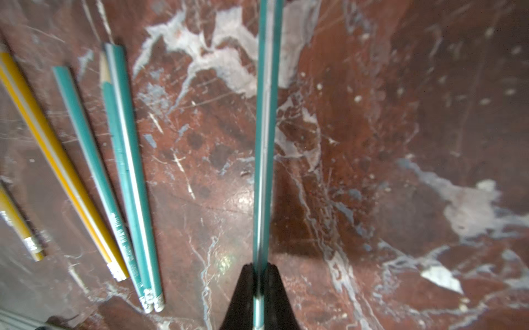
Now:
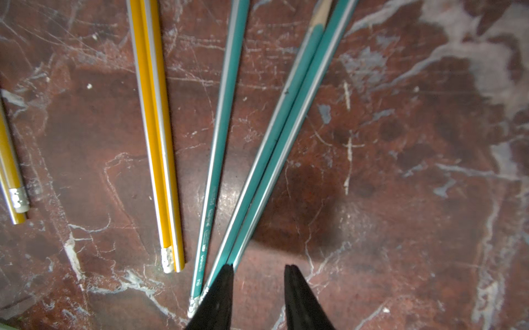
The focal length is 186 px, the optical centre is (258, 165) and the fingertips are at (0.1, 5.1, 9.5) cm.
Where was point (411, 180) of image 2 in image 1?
[228, 177]
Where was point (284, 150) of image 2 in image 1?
[133, 176]
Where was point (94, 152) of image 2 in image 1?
[54, 203]
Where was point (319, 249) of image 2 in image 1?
[200, 245]
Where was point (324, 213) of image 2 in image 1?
[188, 216]
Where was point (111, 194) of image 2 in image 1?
[74, 230]
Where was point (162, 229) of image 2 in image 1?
[102, 250]
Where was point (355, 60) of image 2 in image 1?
[147, 94]
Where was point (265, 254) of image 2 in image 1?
[171, 256]
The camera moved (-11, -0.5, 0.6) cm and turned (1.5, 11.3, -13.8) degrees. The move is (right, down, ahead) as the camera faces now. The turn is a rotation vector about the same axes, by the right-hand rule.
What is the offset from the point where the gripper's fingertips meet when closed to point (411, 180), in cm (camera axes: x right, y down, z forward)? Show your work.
Match in image 1: (228, 177)
Lens distortion: small
Without the rotation = (228, 177) rotated by (-1.5, -11.3, 13.8) degrees = (186, 170)
Disparity in x = 186 - 411 = -225 px
Pixels from centre = 186 - 258 = -72 px
Depth = (focal length * move right - pixels from centre * move ahead) / disparity = (186 * (-11) - (-72) * 0.6) / (-225) = (-2046 - (-43.2)) / (-225) = -2002.8 / (-225) = 8.9 cm
Right of the camera = (x - centre x) * depth / focal length = (411 - 258) * 8.9 / 186 = 7.3 cm
Down from the camera = (y - centre y) * depth / focal length = (180 - 165) * 8.9 / 186 = 0.7 cm
Offset = (right, down, depth) - fingertips = (7.3, 0.7, 8.9) - (0.1, 5.1, 9.5) = (7.2, -4.4, -0.6) cm
Between the fingers? no
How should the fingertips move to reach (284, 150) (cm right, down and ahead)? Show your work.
Match in image 1: (133, 176)
Lens distortion: small
Without the rotation = (133, 176) rotated by (-1.5, -11.3, 13.8) degrees = (72, 143)
Disparity in x = 72 - 284 = -212 px
Pixels from centre = 72 - 258 = -186 px
Depth = (focal length * move right - pixels from centre * move ahead) / disparity = (186 * (-11) - (-186) * 0.6) / (-212) = (-2046 - (-111.6)) / (-212) = -1934.4 / (-212) = 9.1 cm
Right of the camera = (x - centre x) * depth / focal length = (284 - 258) * 9.1 / 186 = 1.3 cm
Down from the camera = (y - centre y) * depth / focal length = (150 - 165) * 9.1 / 186 = -0.7 cm
Offset = (right, down, depth) - fingertips = (1.3, -0.7, 9.1) - (0.1, 5.1, 9.5) = (1.2, -5.8, -0.4) cm
Between the fingers? no
